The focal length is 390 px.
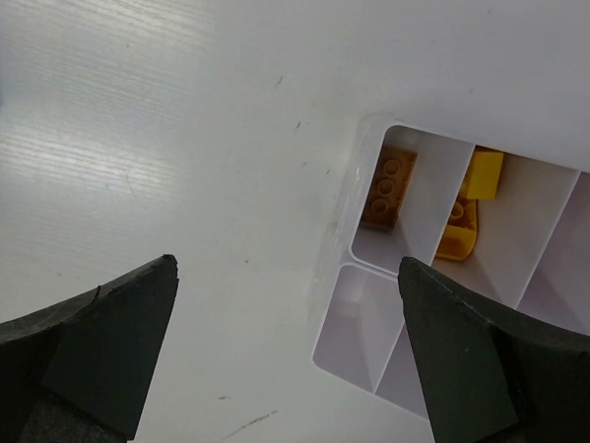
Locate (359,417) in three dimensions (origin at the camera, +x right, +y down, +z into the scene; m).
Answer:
(0.068, 0.209, 0.410)

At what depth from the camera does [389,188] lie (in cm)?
31.0

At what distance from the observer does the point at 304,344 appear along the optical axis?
373 mm

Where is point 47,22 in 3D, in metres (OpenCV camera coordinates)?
(-0.171, -0.138, 0.266)

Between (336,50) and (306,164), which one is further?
(306,164)

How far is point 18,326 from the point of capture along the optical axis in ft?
0.272

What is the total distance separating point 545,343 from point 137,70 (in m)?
0.295

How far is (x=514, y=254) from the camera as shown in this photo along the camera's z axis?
239 mm

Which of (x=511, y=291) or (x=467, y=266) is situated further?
(x=467, y=266)

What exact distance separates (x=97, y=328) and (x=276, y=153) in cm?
22.9

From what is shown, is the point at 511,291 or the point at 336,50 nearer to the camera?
the point at 511,291

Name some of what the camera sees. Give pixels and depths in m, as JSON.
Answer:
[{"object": "brown brick", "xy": [388, 187], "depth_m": 0.310}, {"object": "tray", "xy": [334, 254], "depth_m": 0.289}]

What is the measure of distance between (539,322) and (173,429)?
41.9cm

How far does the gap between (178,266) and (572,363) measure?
0.318 m

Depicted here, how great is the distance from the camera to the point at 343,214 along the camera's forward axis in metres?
0.300

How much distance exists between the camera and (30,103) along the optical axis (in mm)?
285

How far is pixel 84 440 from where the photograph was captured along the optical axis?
0.090m

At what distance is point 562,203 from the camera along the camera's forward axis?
207 mm
